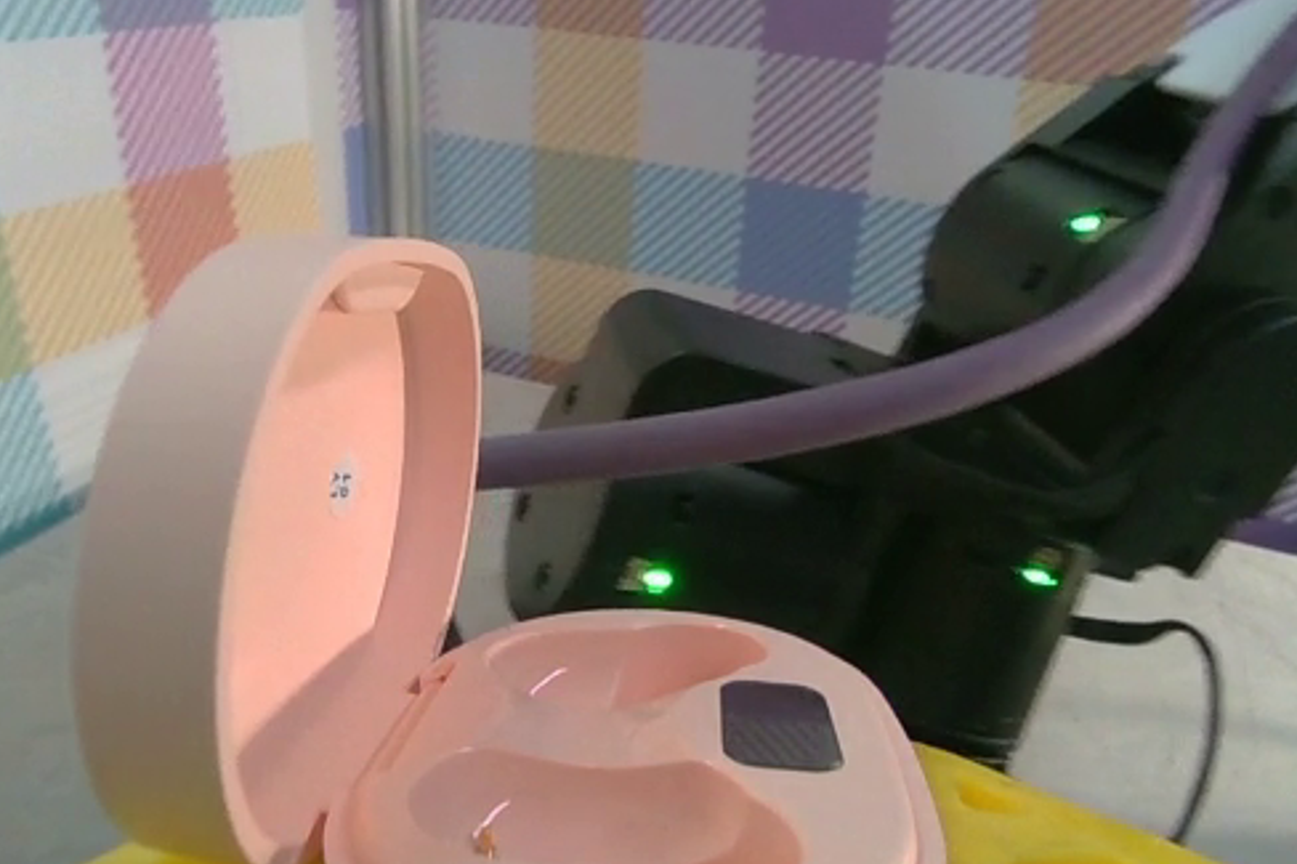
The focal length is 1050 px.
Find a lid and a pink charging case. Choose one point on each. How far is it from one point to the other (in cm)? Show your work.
Lid: pixel (280, 501), depth ≈ 7.8 cm
Pink charging case: pixel (609, 830), depth ≈ 6.7 cm
Difference across the image ≈ 3.2 cm
Depth difference = 7.8 - 6.7 = 1.1 cm
Distance = √(difference across the image² + depth difference²) = √(3.2² + 1.1²) = 3.4 cm
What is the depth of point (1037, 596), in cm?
21.1
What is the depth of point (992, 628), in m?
0.211
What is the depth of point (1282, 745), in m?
0.483
